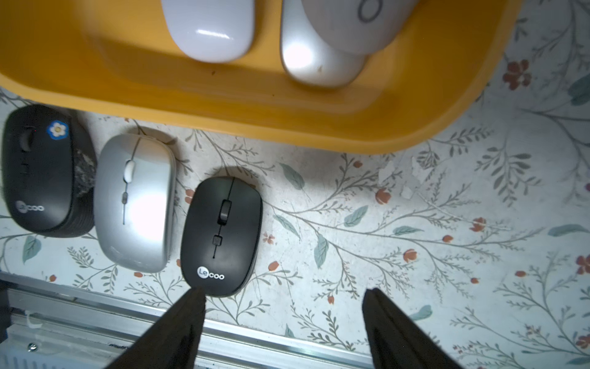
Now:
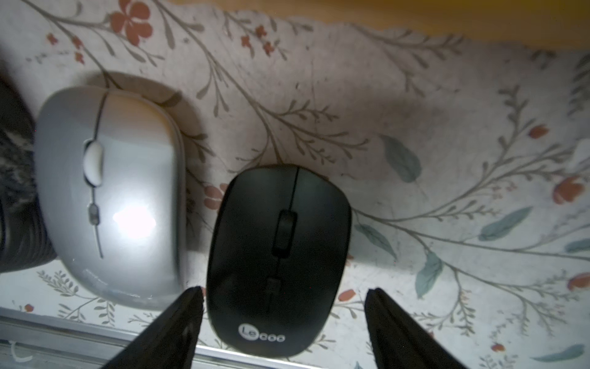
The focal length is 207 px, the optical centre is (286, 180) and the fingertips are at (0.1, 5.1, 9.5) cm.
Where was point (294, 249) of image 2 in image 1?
[229, 220]
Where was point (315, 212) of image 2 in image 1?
[242, 201]
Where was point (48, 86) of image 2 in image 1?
[108, 133]
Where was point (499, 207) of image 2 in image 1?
[350, 205]
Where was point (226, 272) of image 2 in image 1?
[192, 234]
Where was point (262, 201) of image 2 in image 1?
[214, 195]
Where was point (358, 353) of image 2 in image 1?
[286, 315]
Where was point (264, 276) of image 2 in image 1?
[212, 235]
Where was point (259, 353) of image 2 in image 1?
[208, 286]
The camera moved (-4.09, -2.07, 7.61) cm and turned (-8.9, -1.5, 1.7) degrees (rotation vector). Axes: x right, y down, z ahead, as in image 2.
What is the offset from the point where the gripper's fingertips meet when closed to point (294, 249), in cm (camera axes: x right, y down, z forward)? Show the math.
Same point in image 1: (229, 220)
Lens distortion: small
With the camera's turn undone = (229, 220) rotated by (8.9, 1.5, -1.7) degrees = (236, 189)
Disparity in y = 189 − 249 = -60 px
Pixels from centre = 189 − 180 = 9 px
Depth = (focal length × move down − pixels from centre × move ahead) / disparity = (207 × (-2.07) − 9 × 7.61) / (-60) = (-428.49 − 68.49) / (-60) = -496.98 / (-60) = 8.3 cm
Right of the camera ≈ 0.3 cm
Down from the camera ≈ 2.6 cm
Offset = (right, down, depth) − fingertips = (0.3, 2.6, 8.3) − (0.1, 5.1, 9.5) = (0.2, -2.5, -1.2) cm
Would the fingertips close on that exact spot? no
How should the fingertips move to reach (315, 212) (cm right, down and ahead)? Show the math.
Same point in image 1: (242, 201)
Lens distortion: small
With the camera's turn undone = (242, 201) rotated by (8.9, 1.5, -1.7) degrees = (248, 170)
Disparity in x = 248 − 315 = -67 px
Pixels from centre = 248 − 286 = -38 px
Depth = (focal length × move right − pixels from centre × move ahead) / disparity = (207 × (-4.09) − (-38) × 7.61) / (-67) = (-846.63 − (-289.18)) / (-67) = -557.45 / (-67) = 8.3 cm
Right of the camera = (x − centre x) × depth / focal length = (315 − 286) × 8.3 / 207 = 1.2 cm
Down from the camera = (y − centre y) × depth / focal length = (212 − 180) × 8.3 / 207 = 1.3 cm
Offset = (right, down, depth) − fingertips = (1.2, 1.3, 8.3) − (0.1, 5.1, 9.5) = (1.1, -3.8, -1.2) cm
Would the fingertips close on that exact spot? no
